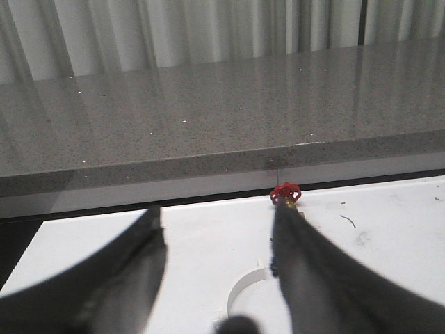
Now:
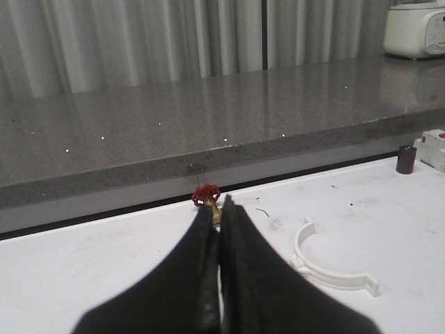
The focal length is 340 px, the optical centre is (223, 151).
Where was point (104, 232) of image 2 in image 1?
[181, 220]
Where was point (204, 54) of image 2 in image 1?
[291, 28]
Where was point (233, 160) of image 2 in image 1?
[319, 158]
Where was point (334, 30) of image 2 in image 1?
out of view
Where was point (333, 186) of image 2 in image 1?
[436, 197]
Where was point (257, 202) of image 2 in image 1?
[342, 207]
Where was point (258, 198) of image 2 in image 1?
[343, 203]
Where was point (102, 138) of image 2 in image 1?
[184, 121]
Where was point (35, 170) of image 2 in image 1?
[122, 153]
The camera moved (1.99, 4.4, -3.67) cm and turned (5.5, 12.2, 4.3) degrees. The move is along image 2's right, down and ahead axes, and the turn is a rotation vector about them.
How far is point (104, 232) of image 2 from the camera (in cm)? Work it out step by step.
In image 1: (181, 220)
Lens distortion: small
Corrected for the turn = (181, 220) rotated by (-5.5, -12.2, -4.3) degrees = (109, 265)
Disparity in y = 265 - 232 = 33 px
Pixels from centre = 265 - 151 = 114 px
Depth = (focal length * move down - pixels from centre * move ahead) / disparity = (340 * 4.4 - 114 * (-3.67)) / 33 = (1496 - (-418.38)) / 33 = 1914.38 / 33 = 58.0 cm
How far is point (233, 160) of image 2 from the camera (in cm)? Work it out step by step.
In image 1: (319, 158)
Lens distortion: small
Corrected for the turn = (319, 158) rotated by (-5.5, -12.2, -4.3) degrees = (246, 186)
Disparity in y = 186 - 160 = 26 px
Pixels from centre = 186 - 151 = 35 px
Depth = (focal length * move down - pixels from centre * move ahead) / disparity = (340 * 4.4 - 35 * (-3.67)) / 26 = (1496 - (-128.45)) / 26 = 1624.45 / 26 = 62.5 cm
